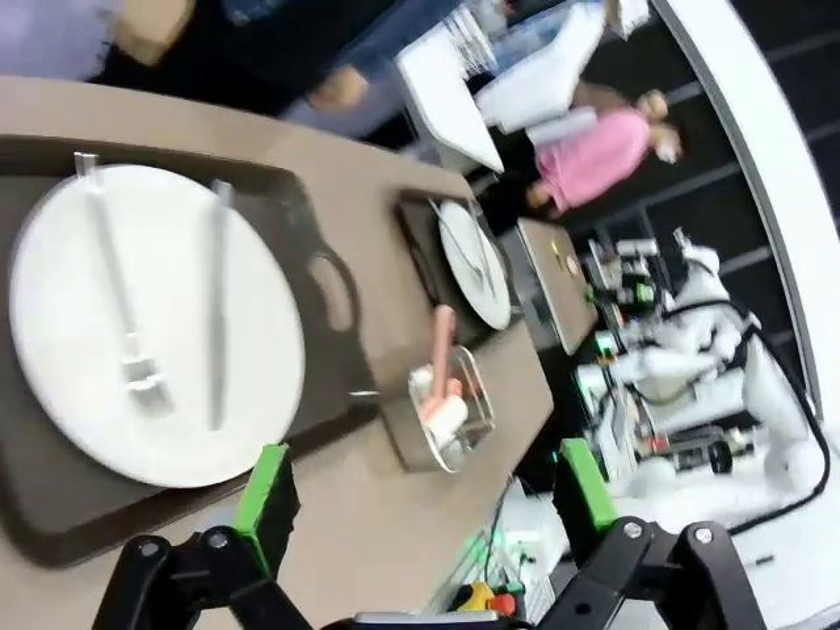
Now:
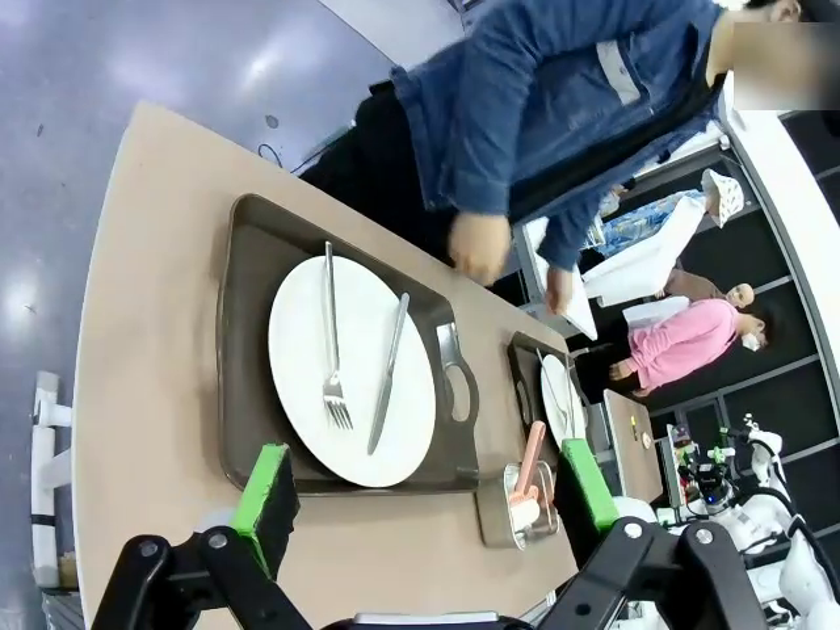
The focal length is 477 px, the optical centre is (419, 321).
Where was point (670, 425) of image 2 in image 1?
[592, 242]
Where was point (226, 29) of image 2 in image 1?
out of view
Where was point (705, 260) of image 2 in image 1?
[608, 70]
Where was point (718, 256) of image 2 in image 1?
[622, 65]
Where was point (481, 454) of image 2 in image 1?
[377, 361]
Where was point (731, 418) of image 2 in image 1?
[656, 229]
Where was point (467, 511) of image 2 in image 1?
[376, 437]
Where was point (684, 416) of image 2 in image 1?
[606, 232]
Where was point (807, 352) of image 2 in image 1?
[726, 158]
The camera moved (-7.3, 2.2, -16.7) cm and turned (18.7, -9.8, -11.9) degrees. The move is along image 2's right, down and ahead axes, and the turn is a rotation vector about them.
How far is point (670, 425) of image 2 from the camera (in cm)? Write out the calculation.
In image 1: (592, 242)
Lens distortion: too large to triangulate
Depth by eye ≈ 384.0 cm
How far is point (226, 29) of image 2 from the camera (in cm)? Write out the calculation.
In image 1: out of view, so can't triangulate
Depth by eye ≈ 193.9 cm
